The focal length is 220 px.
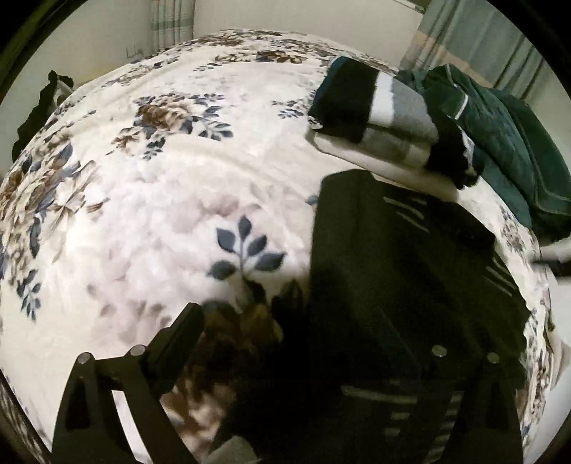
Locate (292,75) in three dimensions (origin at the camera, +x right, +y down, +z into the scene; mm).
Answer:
(6, -379, 406)

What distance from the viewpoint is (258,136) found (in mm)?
285

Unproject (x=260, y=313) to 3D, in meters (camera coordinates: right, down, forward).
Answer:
(-0.025, 0.065, 0.183)

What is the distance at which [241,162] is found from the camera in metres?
0.257

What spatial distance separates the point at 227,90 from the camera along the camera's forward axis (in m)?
0.334

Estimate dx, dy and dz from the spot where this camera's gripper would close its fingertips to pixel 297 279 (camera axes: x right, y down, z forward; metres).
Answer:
(0.008, 0.003, 0.076)

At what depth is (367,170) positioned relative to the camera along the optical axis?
0.279 metres

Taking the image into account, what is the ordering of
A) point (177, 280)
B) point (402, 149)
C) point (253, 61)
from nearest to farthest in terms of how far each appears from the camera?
point (177, 280) < point (402, 149) < point (253, 61)

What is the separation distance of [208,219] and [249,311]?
0.328ft

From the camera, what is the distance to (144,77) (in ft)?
1.116

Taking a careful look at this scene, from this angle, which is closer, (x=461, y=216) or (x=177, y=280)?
(x=177, y=280)

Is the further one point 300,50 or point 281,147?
point 300,50

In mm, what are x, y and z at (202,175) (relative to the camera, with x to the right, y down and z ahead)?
(-101, -75, 235)

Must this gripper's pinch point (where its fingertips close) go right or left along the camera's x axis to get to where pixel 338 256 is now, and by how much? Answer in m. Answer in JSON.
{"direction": "right", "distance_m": 0.048}

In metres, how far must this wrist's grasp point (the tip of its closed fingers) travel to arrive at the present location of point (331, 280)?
0.080

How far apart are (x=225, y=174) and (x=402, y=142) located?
236 mm

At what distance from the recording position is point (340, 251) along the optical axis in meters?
0.215

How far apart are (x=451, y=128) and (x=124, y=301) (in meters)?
0.492

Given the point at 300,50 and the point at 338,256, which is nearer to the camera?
the point at 338,256

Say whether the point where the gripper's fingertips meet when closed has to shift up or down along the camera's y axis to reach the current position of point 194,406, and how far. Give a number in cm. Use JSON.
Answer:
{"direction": "down", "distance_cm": 10.1}

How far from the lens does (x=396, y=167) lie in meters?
0.279

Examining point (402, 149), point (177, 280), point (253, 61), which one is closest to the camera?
point (177, 280)

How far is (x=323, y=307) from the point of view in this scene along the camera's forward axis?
19.0 centimetres

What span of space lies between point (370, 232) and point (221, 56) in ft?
1.971

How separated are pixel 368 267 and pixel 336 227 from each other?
5.4cm

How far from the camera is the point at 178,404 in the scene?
0.125 meters

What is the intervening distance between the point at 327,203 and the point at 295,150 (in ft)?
0.329
